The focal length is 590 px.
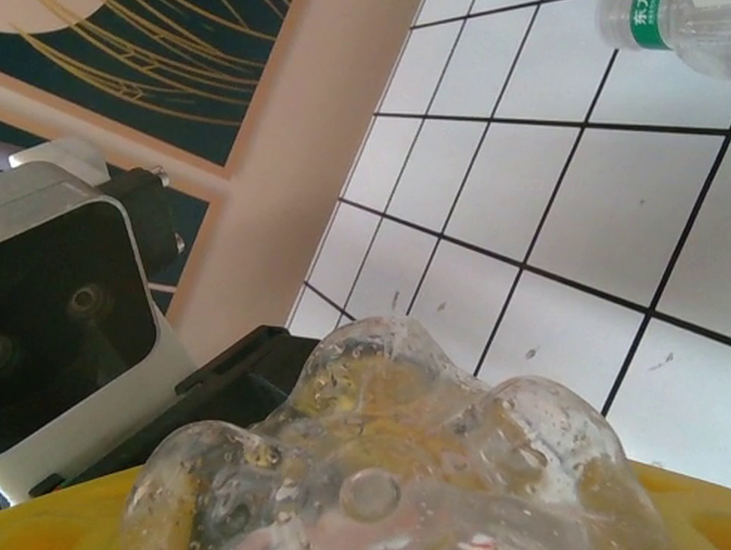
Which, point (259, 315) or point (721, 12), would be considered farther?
point (259, 315)

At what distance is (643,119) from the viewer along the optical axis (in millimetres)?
343

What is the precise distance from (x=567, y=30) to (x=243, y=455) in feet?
1.429

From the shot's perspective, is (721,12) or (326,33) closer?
(721,12)

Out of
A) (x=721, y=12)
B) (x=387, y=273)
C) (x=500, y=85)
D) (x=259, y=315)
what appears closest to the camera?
(x=721, y=12)

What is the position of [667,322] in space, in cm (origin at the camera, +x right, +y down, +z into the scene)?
(15.2, 2.4, 29.2)

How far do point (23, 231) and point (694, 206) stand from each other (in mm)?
304

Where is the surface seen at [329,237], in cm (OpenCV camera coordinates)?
(-3.9, -4.0, 64.0)

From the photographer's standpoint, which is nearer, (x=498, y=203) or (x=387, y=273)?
(x=498, y=203)

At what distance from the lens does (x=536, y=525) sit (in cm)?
6.5

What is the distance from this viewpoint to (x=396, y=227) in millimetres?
535

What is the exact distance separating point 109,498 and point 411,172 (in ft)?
1.599

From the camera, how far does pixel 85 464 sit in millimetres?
139

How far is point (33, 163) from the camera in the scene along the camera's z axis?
0.116 m

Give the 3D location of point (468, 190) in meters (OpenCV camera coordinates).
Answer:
(0.081, -0.067, 0.463)

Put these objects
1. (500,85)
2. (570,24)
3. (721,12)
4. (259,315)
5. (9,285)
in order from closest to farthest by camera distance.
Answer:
(9,285), (721,12), (570,24), (500,85), (259,315)

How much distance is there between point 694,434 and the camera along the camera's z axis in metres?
0.265

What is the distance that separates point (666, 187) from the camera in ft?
1.039

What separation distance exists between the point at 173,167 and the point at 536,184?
411mm

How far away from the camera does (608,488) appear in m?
0.070

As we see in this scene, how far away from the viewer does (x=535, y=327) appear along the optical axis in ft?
1.192

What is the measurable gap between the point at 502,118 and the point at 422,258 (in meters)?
0.128
